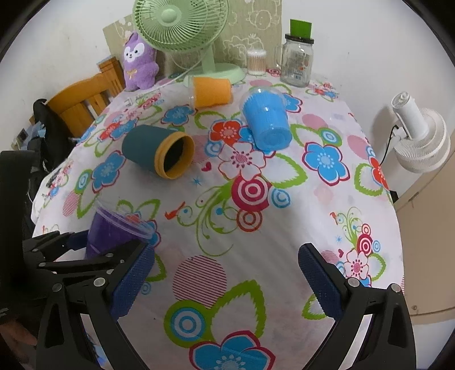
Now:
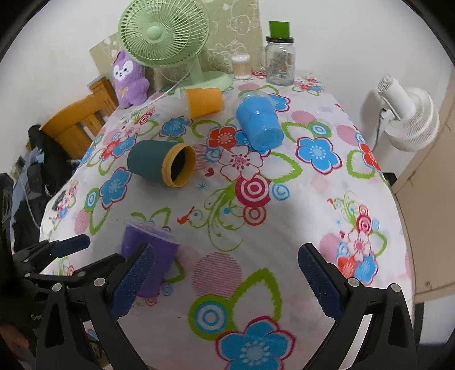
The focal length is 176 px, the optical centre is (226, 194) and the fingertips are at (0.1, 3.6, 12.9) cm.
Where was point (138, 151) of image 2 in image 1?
[135, 136]
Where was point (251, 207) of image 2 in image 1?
[247, 211]
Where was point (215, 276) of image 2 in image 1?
[197, 281]
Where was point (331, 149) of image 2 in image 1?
[339, 159]
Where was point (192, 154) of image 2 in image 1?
[191, 145]
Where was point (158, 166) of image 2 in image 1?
[152, 153]
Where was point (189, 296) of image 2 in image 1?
[168, 298]
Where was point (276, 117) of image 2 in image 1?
[286, 116]
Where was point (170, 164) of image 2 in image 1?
[164, 152]
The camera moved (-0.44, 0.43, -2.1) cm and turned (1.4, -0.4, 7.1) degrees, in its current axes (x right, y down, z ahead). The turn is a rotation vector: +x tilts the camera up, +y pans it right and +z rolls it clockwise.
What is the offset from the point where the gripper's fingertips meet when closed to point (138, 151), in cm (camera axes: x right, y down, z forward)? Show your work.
Match in image 1: (135, 136)
Lens distortion: too large to triangulate
Estimated depth ≈ 24.8 cm
Right of the camera ≈ -13.9 cm
Down from the camera ≈ -6.8 cm
From the fingertips = (right, down, depth) - fingertips = (-13.9, -6.8, 24.8) - (0.1, 3.6, 12.9) = (-14.0, -10.4, 11.9) cm
Is that point where the fingertips would close? no
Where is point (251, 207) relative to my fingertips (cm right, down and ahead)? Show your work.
Match in image 1: (247, 211)
Lens distortion: small
Without the rotation = (247, 211) rotated by (-1.4, 0.4, -7.1) degrees = (251, 213)
Disparity in y = 213 - 207 = 6 px, too small to triangulate
Estimated depth ≈ 22.5 cm
Right of the camera = (x - centre x) × depth / focal length = (251 - 226) × 22.5 / 176 = 3.2 cm
Down from the camera = (y - centre y) × depth / focal length = (207 - 194) × 22.5 / 176 = 1.7 cm
From the fingertips = (right, down, depth) - fingertips = (3.2, 1.7, 22.5) - (0.1, 3.6, 12.9) = (3.1, -1.9, 9.6) cm
Is that point where the fingertips would close? no
